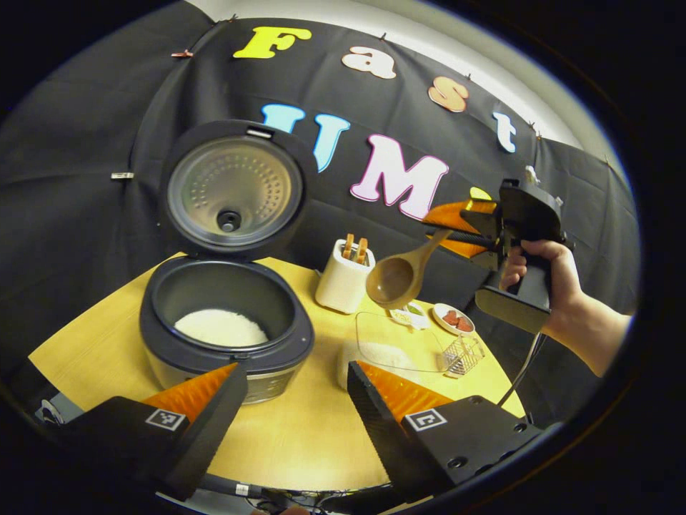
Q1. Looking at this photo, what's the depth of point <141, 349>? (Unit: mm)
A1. 236 millimeters

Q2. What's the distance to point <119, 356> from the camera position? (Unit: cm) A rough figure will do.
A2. 19 centimeters

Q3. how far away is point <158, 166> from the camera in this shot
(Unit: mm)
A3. 619 millimeters

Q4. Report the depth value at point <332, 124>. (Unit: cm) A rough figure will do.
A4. 73 centimeters

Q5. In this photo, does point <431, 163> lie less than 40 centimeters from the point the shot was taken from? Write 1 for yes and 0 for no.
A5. 0

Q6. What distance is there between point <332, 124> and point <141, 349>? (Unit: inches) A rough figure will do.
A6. 37 inches

